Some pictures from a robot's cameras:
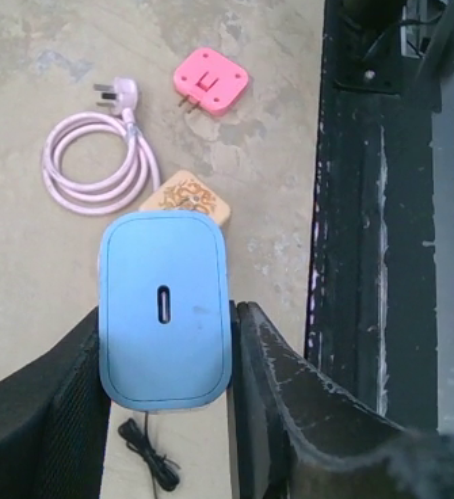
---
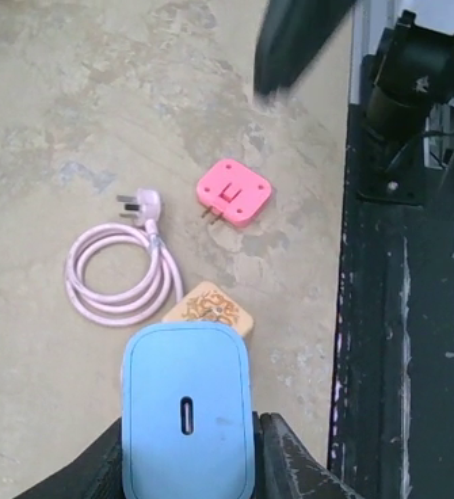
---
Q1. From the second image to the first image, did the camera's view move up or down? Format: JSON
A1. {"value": "down"}

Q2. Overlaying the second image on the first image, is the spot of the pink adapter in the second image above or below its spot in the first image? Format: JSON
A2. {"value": "below"}

